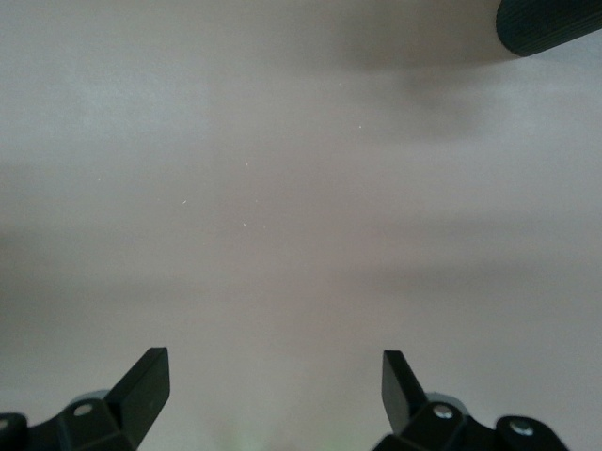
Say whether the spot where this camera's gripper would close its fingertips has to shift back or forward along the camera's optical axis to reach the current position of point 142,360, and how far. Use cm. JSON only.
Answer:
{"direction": "back", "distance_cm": 2.8}

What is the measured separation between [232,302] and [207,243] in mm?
103

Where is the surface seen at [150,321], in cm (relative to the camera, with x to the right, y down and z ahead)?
(-24.9, 15.5, 59.1)

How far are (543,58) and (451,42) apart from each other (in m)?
0.13

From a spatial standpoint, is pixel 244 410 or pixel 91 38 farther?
pixel 244 410

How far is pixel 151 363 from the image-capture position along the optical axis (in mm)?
134

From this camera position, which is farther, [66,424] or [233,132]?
[233,132]

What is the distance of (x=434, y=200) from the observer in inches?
21.46

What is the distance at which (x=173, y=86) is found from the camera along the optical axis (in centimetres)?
51.1

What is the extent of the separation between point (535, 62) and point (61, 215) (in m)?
0.73

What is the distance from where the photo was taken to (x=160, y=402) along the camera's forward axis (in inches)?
5.60

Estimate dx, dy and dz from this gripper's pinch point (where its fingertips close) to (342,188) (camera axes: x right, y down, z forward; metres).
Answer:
(0.069, -0.117, 0.378)

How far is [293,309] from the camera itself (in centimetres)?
58.5

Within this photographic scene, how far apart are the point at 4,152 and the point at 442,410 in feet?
2.18

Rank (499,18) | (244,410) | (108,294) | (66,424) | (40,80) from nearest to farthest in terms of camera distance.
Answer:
(66,424) → (499,18) → (40,80) → (108,294) → (244,410)

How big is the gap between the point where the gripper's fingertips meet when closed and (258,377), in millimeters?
495

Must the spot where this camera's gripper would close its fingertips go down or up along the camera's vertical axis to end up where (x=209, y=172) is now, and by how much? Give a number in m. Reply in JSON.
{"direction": "up", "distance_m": 0.140}

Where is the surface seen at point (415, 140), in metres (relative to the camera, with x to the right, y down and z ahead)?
(0.162, -0.125, 0.526)

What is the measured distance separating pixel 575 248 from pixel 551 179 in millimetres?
118

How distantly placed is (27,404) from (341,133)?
2.302ft

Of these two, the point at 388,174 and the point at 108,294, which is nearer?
the point at 388,174

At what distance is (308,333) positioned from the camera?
59.5 centimetres

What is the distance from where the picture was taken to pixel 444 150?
1.735 ft

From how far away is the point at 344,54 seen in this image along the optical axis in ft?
1.64

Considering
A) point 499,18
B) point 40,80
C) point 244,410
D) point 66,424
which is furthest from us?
point 244,410

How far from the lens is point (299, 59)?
0.50 m

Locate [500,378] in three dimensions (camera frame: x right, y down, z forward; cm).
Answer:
(33.5, 25.7, 61.2)
